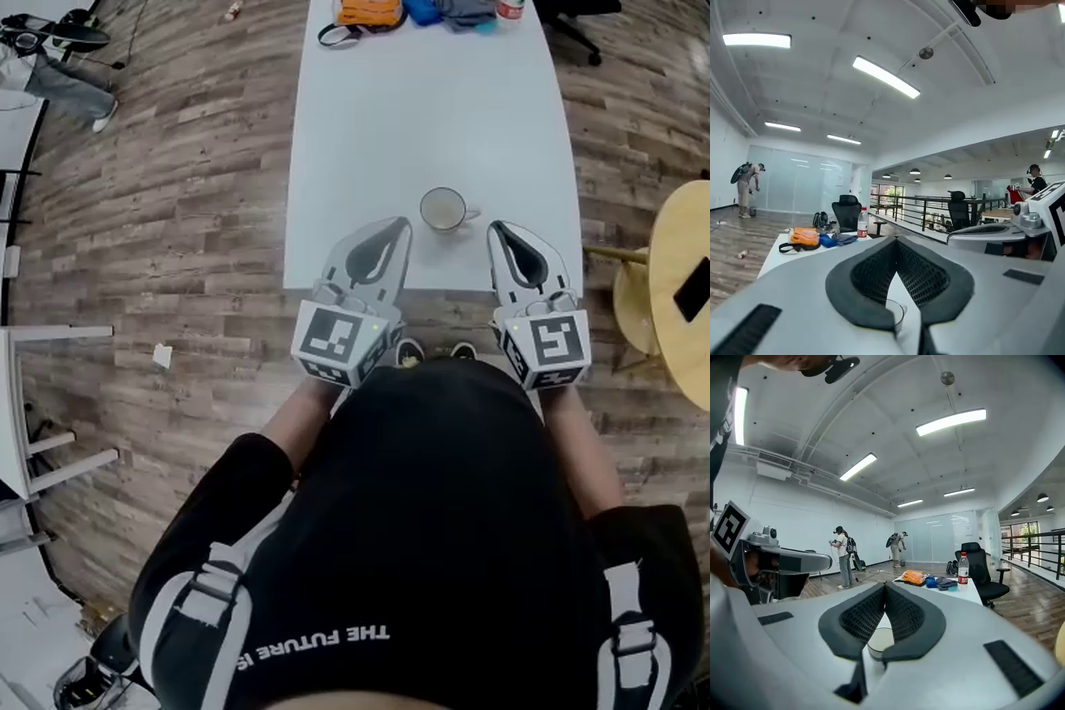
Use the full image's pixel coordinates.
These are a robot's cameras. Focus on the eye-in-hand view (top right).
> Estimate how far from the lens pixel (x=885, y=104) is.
337.9 cm.
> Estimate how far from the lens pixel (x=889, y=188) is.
553.0 cm.
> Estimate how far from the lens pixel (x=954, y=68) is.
178.6 cm.
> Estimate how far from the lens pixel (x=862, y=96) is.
314.6 cm.
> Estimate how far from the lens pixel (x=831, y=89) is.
287.0 cm.
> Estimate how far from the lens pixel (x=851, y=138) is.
420.0 cm.
